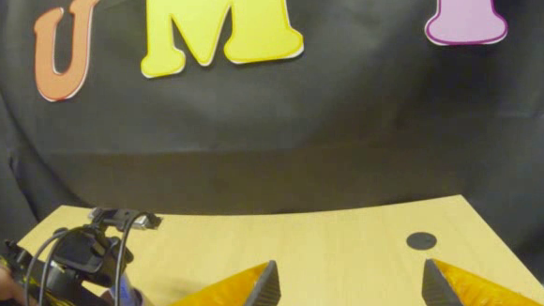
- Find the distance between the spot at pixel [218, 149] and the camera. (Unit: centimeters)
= 56.9
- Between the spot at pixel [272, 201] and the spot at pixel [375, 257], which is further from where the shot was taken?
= spot at pixel [272, 201]
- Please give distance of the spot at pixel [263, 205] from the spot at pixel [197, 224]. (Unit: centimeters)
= 14.2
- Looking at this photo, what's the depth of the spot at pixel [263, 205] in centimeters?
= 59.0
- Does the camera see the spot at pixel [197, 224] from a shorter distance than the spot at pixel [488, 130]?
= No
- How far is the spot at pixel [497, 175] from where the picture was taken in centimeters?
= 47.9
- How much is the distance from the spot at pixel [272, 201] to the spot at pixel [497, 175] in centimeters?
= 45.9
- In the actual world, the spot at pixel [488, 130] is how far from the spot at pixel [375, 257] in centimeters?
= 33.7
